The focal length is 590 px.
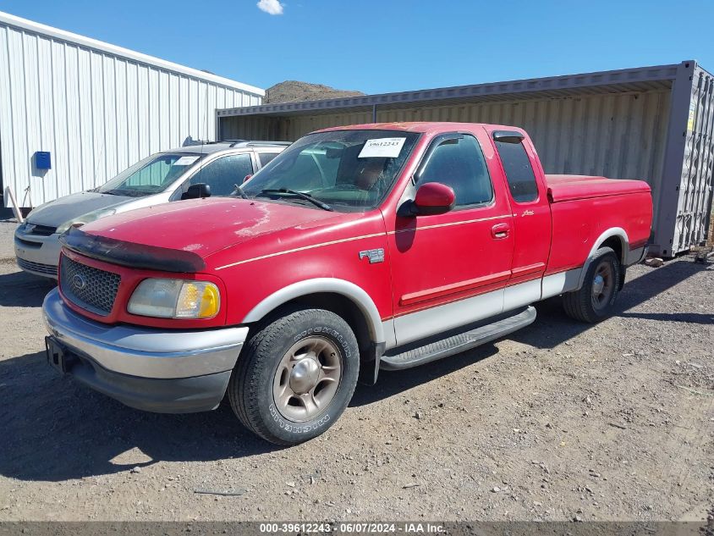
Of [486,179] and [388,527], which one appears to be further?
[486,179]

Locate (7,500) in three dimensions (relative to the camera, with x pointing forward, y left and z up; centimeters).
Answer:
(294, 174, -115)

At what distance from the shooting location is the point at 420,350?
163 inches

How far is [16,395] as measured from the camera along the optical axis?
13.6 ft

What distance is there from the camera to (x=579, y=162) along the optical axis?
1245 cm

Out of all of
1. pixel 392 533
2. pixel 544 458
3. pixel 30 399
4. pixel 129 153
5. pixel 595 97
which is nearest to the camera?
pixel 392 533

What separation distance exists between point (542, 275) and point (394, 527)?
3032 mm

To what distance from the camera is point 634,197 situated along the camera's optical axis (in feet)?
21.0

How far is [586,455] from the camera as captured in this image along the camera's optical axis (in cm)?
353

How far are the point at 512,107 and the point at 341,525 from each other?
12175mm

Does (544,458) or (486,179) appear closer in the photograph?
(544,458)

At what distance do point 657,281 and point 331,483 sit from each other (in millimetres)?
7093

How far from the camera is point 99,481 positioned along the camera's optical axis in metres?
3.14

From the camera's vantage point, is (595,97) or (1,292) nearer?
(1,292)

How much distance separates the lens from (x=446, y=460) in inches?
136

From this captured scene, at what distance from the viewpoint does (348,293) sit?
11.6 ft

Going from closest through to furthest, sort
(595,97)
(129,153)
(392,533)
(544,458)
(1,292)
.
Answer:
(392,533), (544,458), (1,292), (595,97), (129,153)

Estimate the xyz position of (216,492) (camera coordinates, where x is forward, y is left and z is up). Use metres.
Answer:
(3.05, 0.72, -1.16)

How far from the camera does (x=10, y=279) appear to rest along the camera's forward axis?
794 centimetres

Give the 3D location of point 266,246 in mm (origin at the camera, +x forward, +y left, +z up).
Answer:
(3236, 493, 116)

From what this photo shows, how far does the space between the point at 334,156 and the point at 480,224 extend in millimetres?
1208

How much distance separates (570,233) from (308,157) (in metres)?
2.53

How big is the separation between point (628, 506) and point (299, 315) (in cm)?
198
